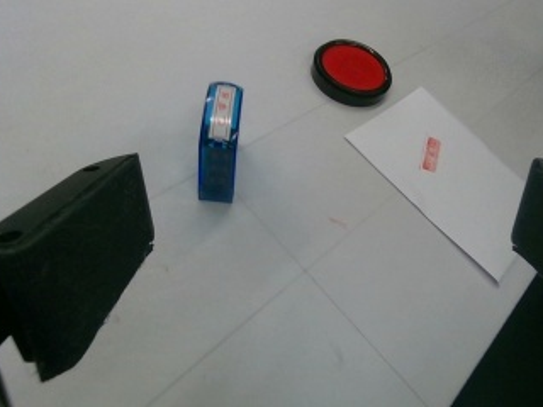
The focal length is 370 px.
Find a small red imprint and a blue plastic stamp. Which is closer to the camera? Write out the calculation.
Small red imprint: at (433, 144), depth ≈ 30.0 cm
Blue plastic stamp: at (223, 102), depth ≈ 19.6 cm
Comparison: 19.6 < 30.0
Closer: blue plastic stamp
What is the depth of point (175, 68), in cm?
27.5
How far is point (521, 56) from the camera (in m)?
0.408
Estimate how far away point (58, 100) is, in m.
0.237
